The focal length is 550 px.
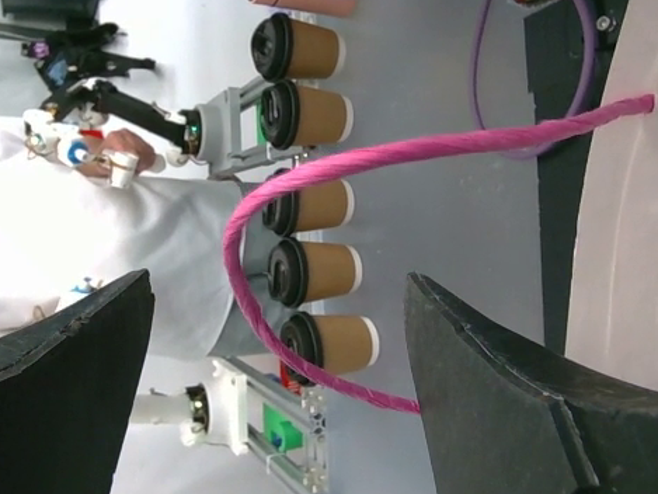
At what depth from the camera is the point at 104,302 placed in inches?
4.48

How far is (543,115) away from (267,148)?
21.63 inches

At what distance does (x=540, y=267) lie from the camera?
472mm

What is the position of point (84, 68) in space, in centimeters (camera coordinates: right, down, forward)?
(-91.7, -67.2, 198.0)

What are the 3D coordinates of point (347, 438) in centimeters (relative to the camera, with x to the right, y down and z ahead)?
(2.4, 26.0, 76.6)

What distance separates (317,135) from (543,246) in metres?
0.336

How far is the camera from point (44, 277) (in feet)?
3.125

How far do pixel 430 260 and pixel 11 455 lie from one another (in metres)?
0.545

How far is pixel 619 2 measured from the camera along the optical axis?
1.294ft

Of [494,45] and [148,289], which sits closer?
[148,289]

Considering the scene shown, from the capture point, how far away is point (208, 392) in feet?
3.565

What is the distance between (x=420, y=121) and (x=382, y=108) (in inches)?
2.94

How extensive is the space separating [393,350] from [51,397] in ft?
1.962

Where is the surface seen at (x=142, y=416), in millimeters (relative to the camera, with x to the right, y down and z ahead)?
(-345, 312, 1013)

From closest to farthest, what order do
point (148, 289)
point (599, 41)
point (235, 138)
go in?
1. point (148, 289)
2. point (599, 41)
3. point (235, 138)

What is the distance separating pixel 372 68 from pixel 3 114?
2.030 m

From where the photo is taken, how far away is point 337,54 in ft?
2.375

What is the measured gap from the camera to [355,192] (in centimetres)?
72.6

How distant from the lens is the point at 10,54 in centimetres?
213.1

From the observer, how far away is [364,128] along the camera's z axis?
0.699m

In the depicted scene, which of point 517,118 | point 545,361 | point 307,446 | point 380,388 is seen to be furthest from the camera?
point 307,446

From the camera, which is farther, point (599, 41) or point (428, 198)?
point (428, 198)

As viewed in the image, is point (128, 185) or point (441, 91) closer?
point (441, 91)
